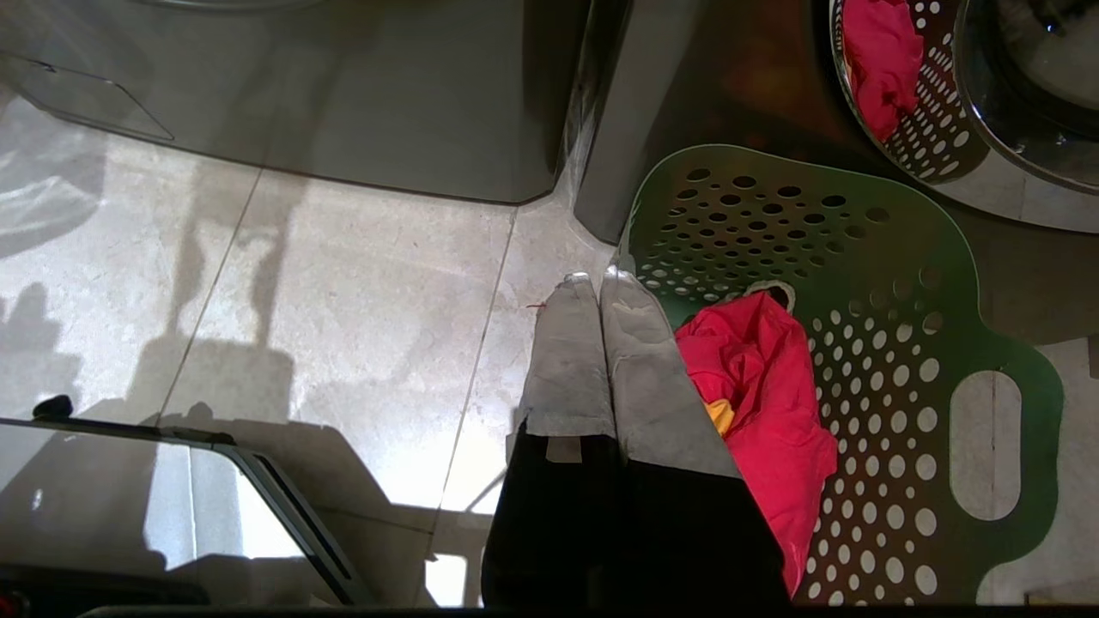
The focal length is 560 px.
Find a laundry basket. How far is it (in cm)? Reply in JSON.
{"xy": [859, 257], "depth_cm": 50.9}
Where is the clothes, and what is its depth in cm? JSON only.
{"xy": [763, 404], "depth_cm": 49.2}
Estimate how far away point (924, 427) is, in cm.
42.1
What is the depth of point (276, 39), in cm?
46.7
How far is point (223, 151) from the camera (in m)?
0.677
